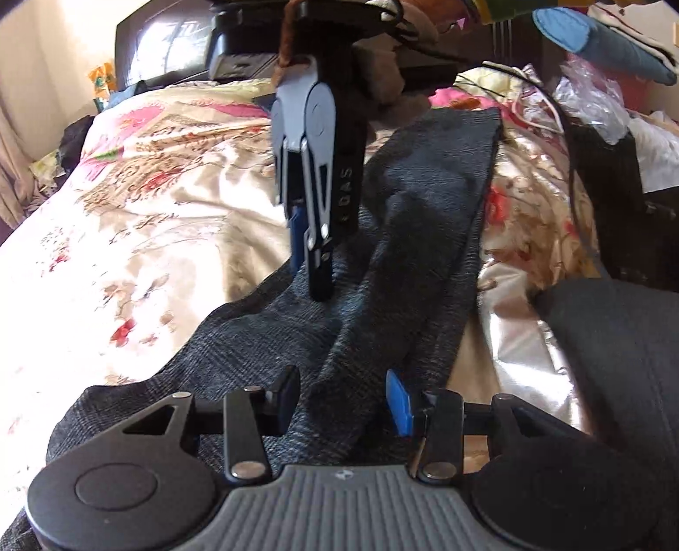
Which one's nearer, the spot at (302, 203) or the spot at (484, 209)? the spot at (302, 203)
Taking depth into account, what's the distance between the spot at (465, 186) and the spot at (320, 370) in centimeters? 24.2 centimeters
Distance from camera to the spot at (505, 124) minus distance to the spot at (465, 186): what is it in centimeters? 8.7 centimeters
